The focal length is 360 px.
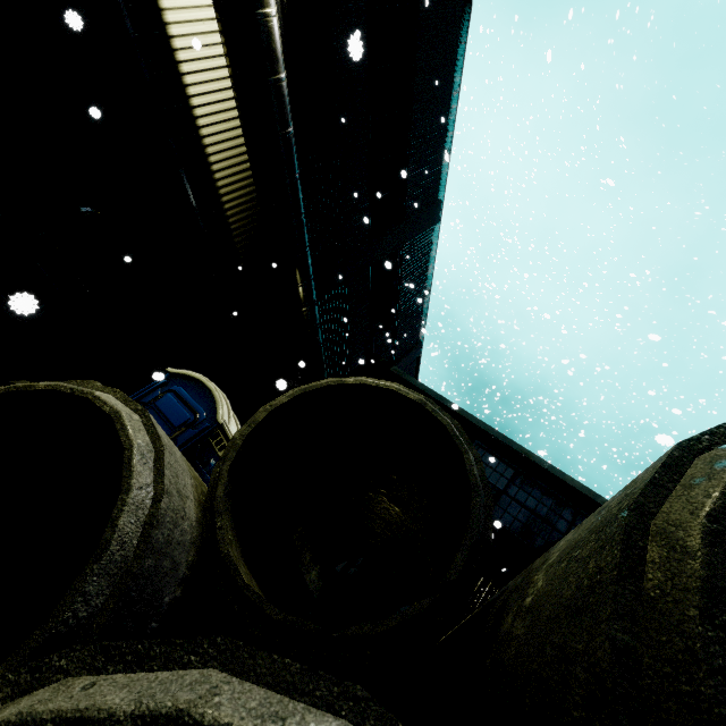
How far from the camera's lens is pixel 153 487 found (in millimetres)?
2020

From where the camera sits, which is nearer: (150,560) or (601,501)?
(150,560)

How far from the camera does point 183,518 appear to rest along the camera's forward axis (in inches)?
86.0

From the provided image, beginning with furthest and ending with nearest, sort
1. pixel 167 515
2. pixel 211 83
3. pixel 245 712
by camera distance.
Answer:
pixel 211 83 > pixel 167 515 > pixel 245 712

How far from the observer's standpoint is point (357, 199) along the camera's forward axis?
11.4 m

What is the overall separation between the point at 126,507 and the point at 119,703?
1373 mm

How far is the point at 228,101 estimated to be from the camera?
7.30 metres

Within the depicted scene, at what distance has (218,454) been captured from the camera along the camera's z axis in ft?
18.1

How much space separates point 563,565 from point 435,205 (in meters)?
15.2

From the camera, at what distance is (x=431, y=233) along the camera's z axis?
626 inches

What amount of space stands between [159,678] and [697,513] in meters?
1.31

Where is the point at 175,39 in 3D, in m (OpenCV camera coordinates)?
(-3.21, -5.53, 6.20)

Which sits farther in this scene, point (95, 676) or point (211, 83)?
point (211, 83)

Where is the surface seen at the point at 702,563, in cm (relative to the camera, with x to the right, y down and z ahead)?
(76, 45, 82)

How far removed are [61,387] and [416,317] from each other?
57.5 ft

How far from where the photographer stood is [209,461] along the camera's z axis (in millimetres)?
5477

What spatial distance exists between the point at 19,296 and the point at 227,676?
3.49m

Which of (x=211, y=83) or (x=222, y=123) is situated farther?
(x=222, y=123)

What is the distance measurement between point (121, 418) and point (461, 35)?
14.5 meters

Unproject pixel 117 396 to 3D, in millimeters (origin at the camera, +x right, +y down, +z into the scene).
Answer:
(-1664, 227, 2459)

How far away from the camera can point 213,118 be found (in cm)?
725

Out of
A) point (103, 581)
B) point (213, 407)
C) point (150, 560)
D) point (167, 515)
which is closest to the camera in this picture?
point (103, 581)

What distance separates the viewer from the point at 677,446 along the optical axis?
1.14 meters
